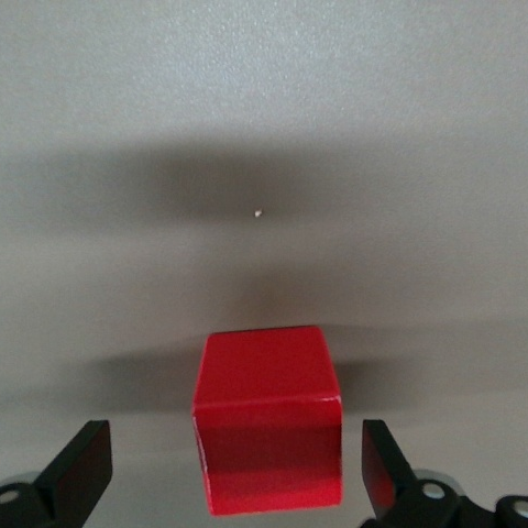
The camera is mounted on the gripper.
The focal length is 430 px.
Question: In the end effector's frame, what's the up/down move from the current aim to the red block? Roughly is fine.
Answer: 0.02 m up.

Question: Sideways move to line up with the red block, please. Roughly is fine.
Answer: 0.01 m to the right.

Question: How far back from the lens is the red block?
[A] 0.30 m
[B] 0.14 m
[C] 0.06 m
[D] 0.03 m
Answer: B

